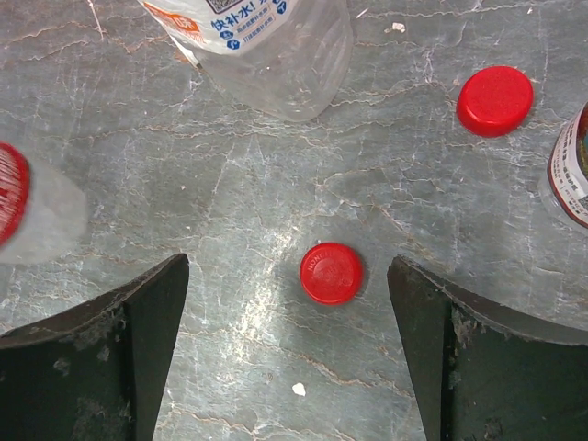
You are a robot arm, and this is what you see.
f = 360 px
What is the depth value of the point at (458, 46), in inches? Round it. 7
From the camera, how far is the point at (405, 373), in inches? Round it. 7
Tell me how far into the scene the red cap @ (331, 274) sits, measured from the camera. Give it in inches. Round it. 7
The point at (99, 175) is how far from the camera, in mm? 247
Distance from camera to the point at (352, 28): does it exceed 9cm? yes
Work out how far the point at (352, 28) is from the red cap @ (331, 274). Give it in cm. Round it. 14
